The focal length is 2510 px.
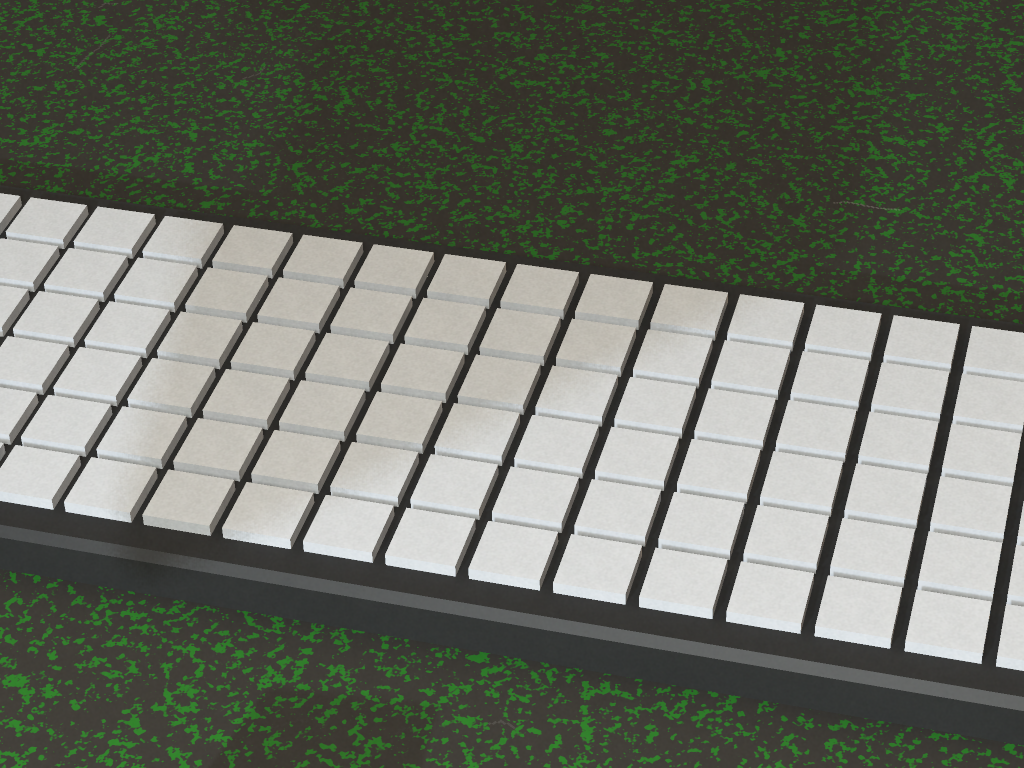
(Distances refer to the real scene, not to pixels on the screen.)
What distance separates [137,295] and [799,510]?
0.585 feet

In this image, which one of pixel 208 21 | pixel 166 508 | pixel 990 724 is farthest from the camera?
pixel 208 21

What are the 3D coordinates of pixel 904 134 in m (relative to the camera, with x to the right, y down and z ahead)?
(0.110, -0.070, 0.704)

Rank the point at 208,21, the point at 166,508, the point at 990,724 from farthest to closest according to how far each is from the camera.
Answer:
the point at 208,21
the point at 166,508
the point at 990,724

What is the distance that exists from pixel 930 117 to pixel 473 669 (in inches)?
9.82

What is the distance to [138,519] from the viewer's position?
566 mm

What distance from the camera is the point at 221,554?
55.6 centimetres

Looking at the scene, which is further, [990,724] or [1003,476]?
[1003,476]

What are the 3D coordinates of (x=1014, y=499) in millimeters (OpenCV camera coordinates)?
(112, 26, 562)

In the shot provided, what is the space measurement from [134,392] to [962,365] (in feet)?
0.648

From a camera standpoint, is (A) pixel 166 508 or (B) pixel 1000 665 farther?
(A) pixel 166 508

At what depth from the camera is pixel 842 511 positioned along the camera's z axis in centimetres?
56.1

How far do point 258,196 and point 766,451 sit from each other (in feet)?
0.600

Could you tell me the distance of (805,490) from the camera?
56.2cm

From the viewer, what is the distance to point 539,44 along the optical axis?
0.748m

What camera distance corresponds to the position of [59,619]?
1.842 ft

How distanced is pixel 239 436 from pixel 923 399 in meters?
0.160

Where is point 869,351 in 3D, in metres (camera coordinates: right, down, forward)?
(0.086, -0.008, 0.601)

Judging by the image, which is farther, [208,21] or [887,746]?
[208,21]

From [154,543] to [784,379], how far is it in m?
0.154

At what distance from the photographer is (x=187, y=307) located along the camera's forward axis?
0.624 meters

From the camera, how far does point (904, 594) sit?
540 mm

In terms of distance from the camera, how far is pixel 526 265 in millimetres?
632
